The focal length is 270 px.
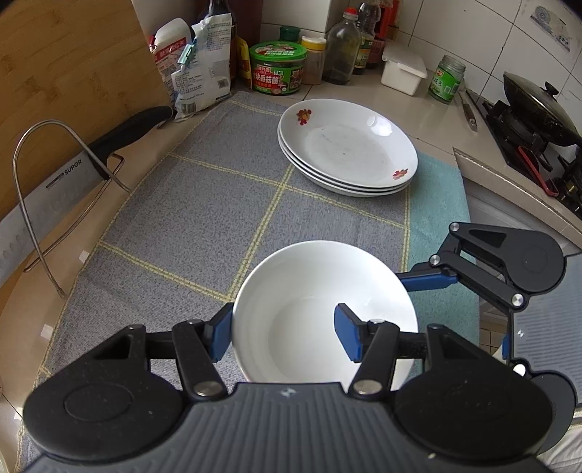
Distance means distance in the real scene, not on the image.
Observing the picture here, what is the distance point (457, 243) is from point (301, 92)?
41.8 cm

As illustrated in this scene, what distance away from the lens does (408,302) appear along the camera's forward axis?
15.0cm

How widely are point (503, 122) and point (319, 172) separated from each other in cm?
74.2

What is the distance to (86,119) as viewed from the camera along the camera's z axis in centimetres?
19.9

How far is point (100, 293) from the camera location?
0.701ft

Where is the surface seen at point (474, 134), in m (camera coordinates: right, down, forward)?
(0.442, -0.260, 0.491)

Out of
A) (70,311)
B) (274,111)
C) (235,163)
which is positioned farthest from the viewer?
(274,111)

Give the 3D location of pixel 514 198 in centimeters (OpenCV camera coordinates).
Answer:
(51.9, -10.5, 45.5)

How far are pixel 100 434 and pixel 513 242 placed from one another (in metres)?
0.20

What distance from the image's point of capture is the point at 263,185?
12.16 inches

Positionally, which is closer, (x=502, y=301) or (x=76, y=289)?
(x=502, y=301)

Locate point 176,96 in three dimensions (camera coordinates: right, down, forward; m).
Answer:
(-0.169, -0.226, 0.344)

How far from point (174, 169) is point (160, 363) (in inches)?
8.94

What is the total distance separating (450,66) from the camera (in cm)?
46.6

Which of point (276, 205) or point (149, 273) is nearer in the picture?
point (149, 273)

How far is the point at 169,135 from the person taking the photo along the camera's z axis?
345mm

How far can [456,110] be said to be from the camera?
1.790 feet

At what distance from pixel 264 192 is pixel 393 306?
19.9cm

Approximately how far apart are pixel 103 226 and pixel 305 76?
434mm

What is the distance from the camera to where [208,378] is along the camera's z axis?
64mm

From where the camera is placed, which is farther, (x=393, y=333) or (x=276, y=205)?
(x=276, y=205)

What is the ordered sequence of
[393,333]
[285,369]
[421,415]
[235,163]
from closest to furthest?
[421,415]
[393,333]
[285,369]
[235,163]

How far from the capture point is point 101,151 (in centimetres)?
21.7
